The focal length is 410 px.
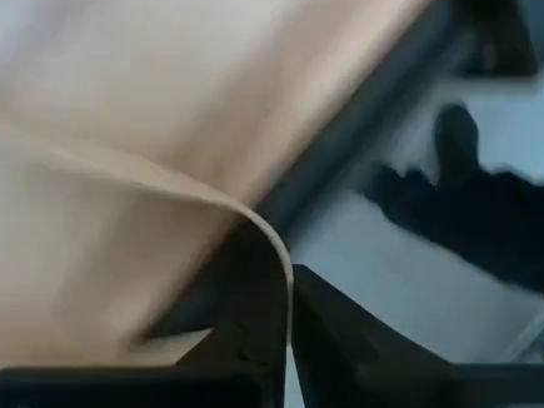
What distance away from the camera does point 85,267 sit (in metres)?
0.101

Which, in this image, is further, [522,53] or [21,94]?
[522,53]

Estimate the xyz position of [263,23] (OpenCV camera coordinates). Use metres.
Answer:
(-0.002, -0.043, 0.097)

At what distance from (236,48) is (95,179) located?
0.046 metres

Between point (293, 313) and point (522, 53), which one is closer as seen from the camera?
point (293, 313)

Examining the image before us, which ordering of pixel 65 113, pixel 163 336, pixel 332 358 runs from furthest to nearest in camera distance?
pixel 163 336, pixel 65 113, pixel 332 358

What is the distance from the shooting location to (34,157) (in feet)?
0.286

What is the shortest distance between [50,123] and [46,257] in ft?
0.108

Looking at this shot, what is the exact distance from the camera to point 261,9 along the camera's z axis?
0.096 meters

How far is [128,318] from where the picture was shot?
4.22 inches

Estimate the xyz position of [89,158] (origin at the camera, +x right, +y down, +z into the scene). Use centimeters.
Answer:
(-4.2, -1.0, 9.0)

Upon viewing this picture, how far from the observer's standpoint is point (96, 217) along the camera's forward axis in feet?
0.319

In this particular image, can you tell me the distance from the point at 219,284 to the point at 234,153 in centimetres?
3.6

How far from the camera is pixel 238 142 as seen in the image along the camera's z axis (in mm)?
104

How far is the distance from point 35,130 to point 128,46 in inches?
1.10

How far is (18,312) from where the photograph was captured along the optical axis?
98mm

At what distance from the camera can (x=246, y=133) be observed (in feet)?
0.342

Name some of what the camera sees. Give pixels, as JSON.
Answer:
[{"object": "thin tan rubber band", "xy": [101, 163]}]
